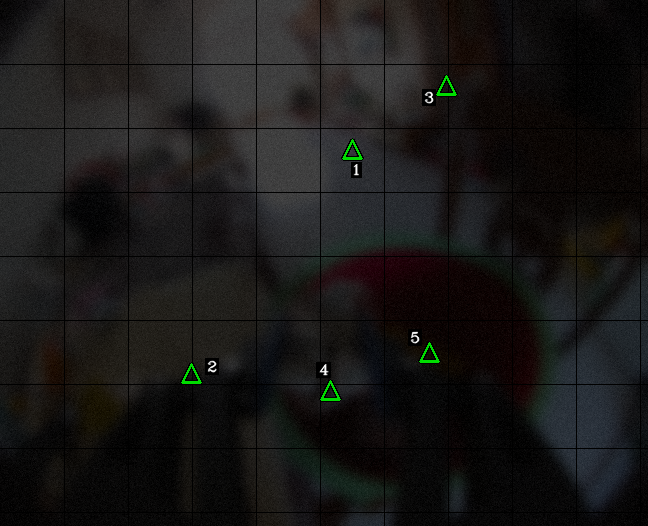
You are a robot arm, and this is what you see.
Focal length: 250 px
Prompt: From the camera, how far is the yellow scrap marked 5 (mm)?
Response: 293 millimeters

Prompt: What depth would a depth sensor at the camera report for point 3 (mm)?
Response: 1606 millimeters

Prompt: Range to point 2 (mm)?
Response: 230 millimeters

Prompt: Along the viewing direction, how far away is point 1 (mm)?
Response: 2658 millimeters

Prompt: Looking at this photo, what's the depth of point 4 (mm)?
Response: 107 millimeters

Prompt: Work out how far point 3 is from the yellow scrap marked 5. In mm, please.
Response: 2274 millimeters

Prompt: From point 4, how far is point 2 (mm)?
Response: 207 millimeters

